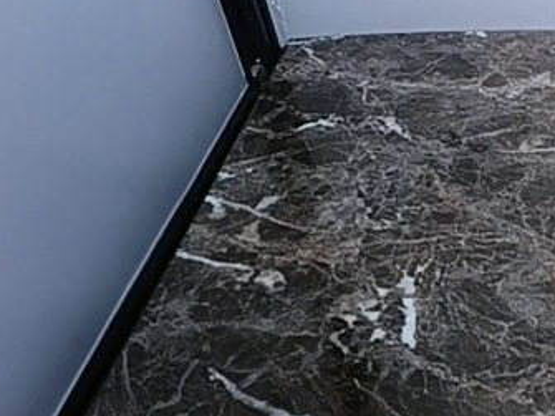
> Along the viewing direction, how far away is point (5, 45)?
25.0cm
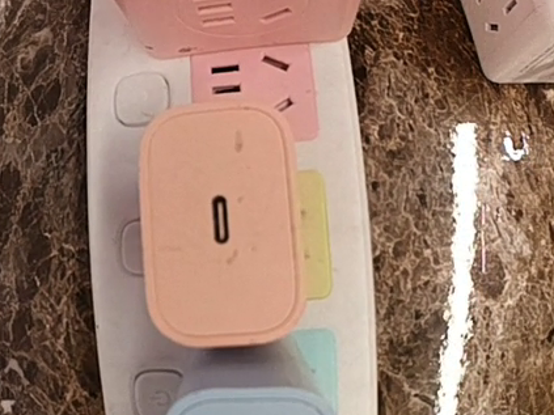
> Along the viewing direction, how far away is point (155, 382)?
11.4cm
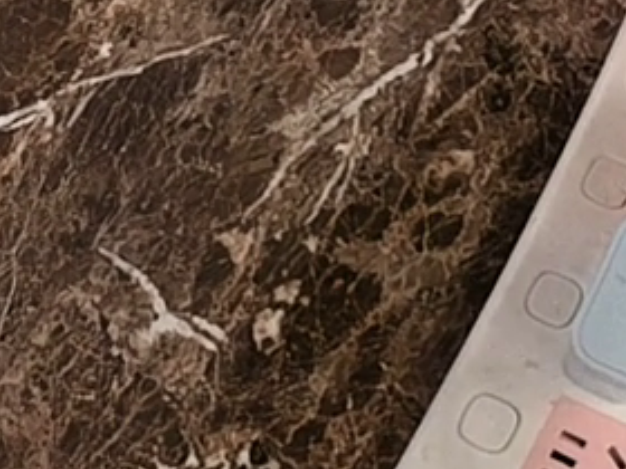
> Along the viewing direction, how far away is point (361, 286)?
27.2cm
